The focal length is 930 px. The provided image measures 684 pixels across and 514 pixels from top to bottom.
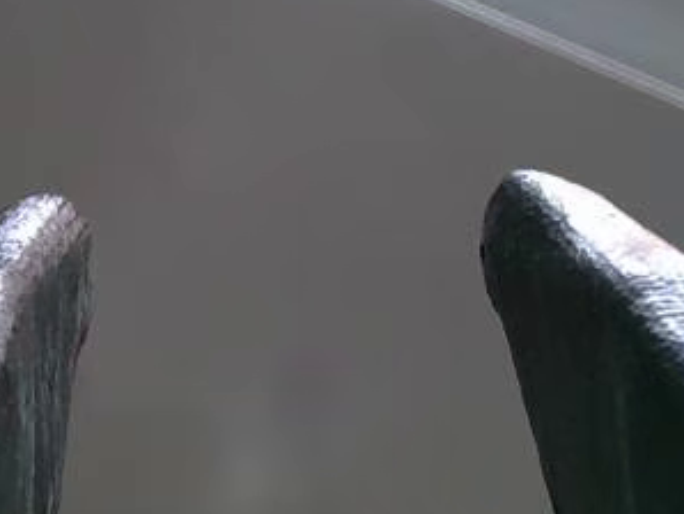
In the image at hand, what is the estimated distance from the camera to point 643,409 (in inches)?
2.80

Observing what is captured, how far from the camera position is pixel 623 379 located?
0.074 meters

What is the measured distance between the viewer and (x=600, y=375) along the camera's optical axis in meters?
0.078

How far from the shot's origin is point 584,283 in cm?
8.0

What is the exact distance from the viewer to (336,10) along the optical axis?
0.712 ft

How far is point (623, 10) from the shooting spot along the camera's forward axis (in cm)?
30.3

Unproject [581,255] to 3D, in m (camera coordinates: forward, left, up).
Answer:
(0.082, -0.020, 0.000)

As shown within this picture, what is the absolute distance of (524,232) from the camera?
9.4 centimetres

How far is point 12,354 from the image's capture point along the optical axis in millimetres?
68

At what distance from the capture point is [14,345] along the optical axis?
0.225 feet
